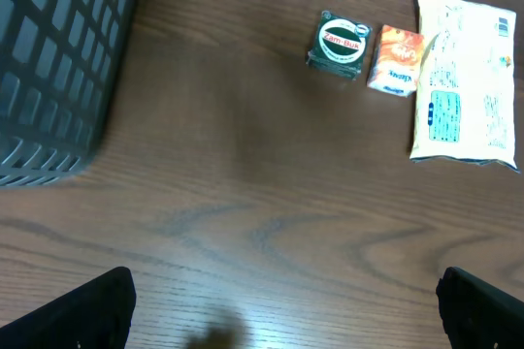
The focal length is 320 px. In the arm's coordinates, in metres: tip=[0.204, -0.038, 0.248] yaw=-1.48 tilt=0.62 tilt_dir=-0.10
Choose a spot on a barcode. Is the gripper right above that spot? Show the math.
Barcode: pixel (502, 27)
Where the gripper would land: (251, 241)
Offset right in the image ≈ 0.292 m
Offset up in the image ≈ 0.257 m
Image right, in the arm's axes = (cos(yaw), sin(yaw)) = (cos(-1.48), sin(-1.48)) = (0.091, -0.996)
Image up, in the arm's axes = (-sin(yaw), cos(yaw)) = (0.996, 0.091)
Move = offset right × image right + offset up × image up = 0.292 × (0.091, -0.996) + 0.257 × (0.996, 0.091) = (0.283, -0.267) m
New position = tip + move = (0.204, -0.038) + (0.283, -0.267) = (0.487, -0.305) m
Length of the move = √(0.283² + (-0.267)²) = 0.389 m
Lined up (within 0.02 m)? 0.389 ≥ 0.02, so no
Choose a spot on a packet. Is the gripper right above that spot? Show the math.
Packet: pixel (466, 85)
Where the gripper would land: (251, 241)
Offset right in the image ≈ 0.242 m
Offset up in the image ≈ 0.180 m
Image right, in the arm's axes = (cos(yaw), sin(yaw)) = (cos(-1.48), sin(-1.48)) = (0.091, -0.996)
Image up, in the arm's axes = (-sin(yaw), cos(yaw)) = (0.996, 0.091)
Move = offset right × image right + offset up × image up = 0.242 × (0.091, -0.996) + 0.180 × (0.996, 0.091) = (0.201, -0.225) m
New position = tip + move = (0.204, -0.038) + (0.201, -0.225) = (0.405, -0.263) m
Length of the move = √(0.201² + (-0.225)²) = 0.302 m
Lined up (within 0.02 m)? 0.302 ≥ 0.02, so no
